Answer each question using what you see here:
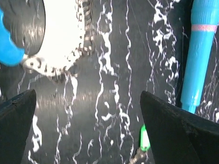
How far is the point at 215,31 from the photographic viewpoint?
14.86 inches

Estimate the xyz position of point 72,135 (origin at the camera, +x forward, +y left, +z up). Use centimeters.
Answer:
(27.6, 5.5, -8.0)

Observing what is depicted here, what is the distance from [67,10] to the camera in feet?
0.748

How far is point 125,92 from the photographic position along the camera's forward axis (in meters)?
0.305

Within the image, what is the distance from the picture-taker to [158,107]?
11.5 centimetres

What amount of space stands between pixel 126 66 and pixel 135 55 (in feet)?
0.078

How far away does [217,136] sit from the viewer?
2.57 inches

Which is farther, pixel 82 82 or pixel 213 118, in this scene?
pixel 213 118

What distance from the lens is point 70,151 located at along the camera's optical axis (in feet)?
0.920

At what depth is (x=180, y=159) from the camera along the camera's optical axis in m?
0.089

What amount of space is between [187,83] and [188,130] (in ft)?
0.924

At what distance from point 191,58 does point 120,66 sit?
0.432 ft

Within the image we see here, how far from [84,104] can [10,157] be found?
0.578ft

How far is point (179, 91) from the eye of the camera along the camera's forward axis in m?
0.365

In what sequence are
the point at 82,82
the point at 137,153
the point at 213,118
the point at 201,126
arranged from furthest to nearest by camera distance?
1. the point at 213,118
2. the point at 137,153
3. the point at 82,82
4. the point at 201,126

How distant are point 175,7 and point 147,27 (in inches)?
2.62

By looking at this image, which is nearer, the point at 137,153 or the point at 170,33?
the point at 170,33

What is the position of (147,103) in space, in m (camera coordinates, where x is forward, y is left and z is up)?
(0.135, -0.026, -0.015)

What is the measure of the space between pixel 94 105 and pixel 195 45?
7.77 inches

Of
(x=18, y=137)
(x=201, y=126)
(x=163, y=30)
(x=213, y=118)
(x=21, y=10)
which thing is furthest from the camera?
(x=213, y=118)

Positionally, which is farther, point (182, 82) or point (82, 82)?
point (182, 82)

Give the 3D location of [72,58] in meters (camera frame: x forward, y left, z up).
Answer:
(0.246, 0.050, 0.032)

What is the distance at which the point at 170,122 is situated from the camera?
98mm
